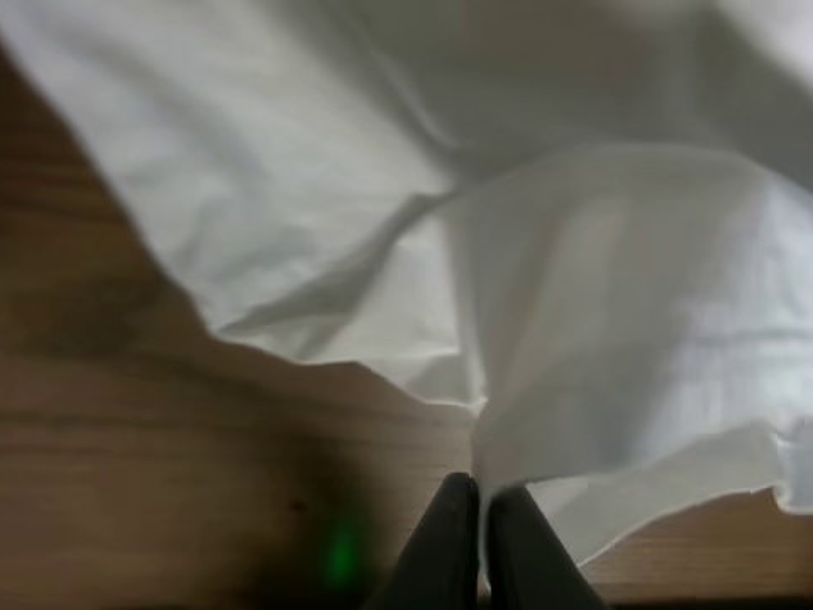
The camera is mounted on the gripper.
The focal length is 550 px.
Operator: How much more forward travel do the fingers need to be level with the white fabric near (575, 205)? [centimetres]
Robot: 9.1 cm.
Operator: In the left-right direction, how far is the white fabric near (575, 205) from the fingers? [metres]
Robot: 0.028 m right.
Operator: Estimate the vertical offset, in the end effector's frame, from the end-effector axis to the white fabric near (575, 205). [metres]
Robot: 0.026 m up.
